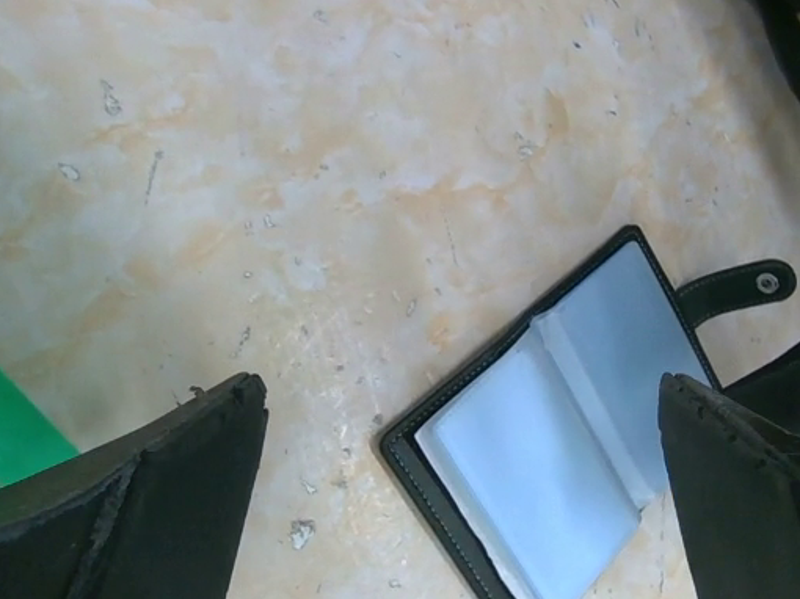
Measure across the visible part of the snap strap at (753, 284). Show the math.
Real span ≈ 5.2 cm
Endpoints: (679, 308), (794, 271)
Span in the image = √((794 − 679)² + (308 − 271)²) = 121 px
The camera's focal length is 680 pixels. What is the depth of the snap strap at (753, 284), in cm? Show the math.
Distance = focal length × real span / span in the image = 680 × 5.2 / 121 = 29.2 cm
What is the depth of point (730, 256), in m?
0.348
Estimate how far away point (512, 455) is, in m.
0.250
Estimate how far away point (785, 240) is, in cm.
37.5
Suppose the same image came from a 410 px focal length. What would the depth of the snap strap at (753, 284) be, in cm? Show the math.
Distance = focal length × real span / span in the image = 410 × 5.2 / 121 = 17.6 cm
